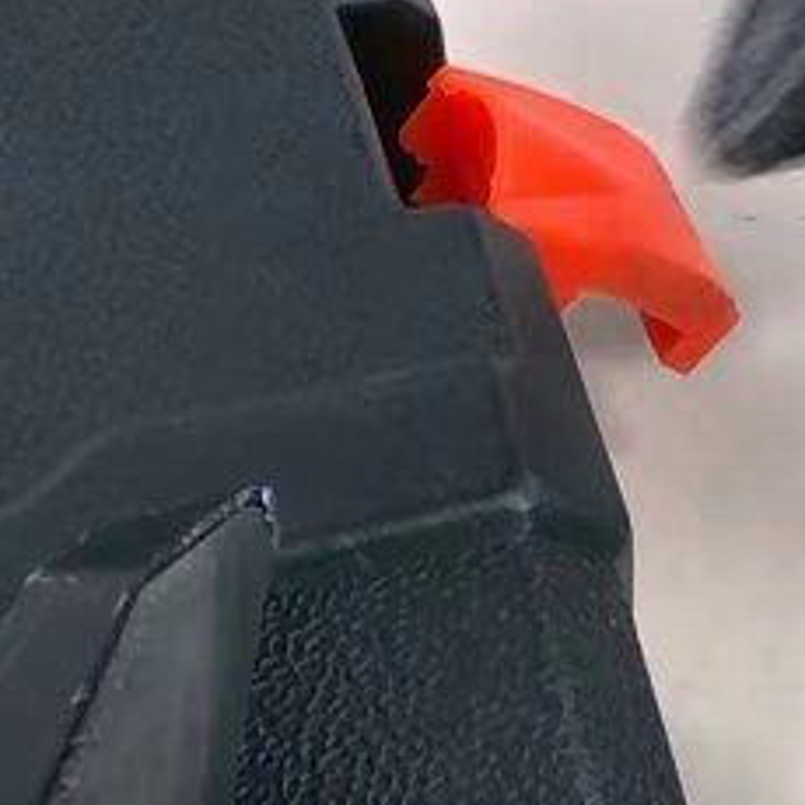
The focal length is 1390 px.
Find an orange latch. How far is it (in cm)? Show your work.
Location: (572, 222)
Endpoints: (425, 94), (736, 321)
Apparent size = sqrt((736 - 425)**2 + (321 - 94)**2) = 385 px
Actual size ~ 4.7 cm
Depth = focal length * actual size / apparent size = 1390 * 4.7 / 385 = 17.0 cm
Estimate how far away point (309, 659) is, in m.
0.107
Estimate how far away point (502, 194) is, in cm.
15.3
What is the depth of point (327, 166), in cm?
14.0
